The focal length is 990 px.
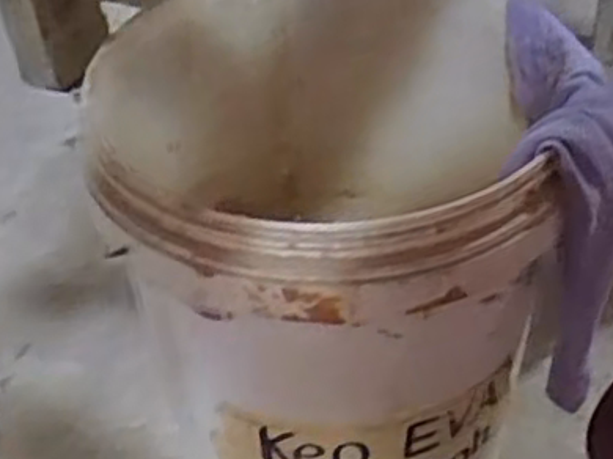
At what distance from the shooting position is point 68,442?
0.832 metres

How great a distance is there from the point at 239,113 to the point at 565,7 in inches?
32.77

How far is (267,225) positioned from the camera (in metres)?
0.498

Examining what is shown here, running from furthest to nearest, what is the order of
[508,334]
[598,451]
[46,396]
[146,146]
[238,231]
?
[46,396]
[146,146]
[508,334]
[598,451]
[238,231]

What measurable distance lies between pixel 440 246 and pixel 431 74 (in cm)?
27.2

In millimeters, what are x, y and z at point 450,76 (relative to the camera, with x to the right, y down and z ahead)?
(106, -113, 745)

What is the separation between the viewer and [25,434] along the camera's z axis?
0.836 m

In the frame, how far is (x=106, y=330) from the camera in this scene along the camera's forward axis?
0.944m

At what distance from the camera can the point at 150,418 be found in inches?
34.06

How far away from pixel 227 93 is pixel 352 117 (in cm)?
10.1

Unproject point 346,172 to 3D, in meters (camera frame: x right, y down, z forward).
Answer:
(0.032, -0.047, 0.812)

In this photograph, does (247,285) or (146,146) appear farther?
(146,146)

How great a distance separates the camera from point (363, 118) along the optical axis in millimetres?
783

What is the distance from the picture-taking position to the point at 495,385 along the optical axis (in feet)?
2.162

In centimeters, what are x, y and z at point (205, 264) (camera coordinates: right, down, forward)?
(-5.4, 1.9, 51.9)

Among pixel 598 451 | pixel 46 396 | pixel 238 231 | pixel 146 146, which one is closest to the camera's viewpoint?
pixel 238 231

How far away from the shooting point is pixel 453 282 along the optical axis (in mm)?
519

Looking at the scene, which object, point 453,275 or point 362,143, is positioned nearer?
point 453,275

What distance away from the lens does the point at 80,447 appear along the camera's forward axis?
830 millimetres

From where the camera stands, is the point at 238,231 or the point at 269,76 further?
the point at 269,76

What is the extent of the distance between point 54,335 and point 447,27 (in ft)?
1.569

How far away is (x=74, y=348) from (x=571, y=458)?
18.17 inches

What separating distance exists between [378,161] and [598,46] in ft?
0.628
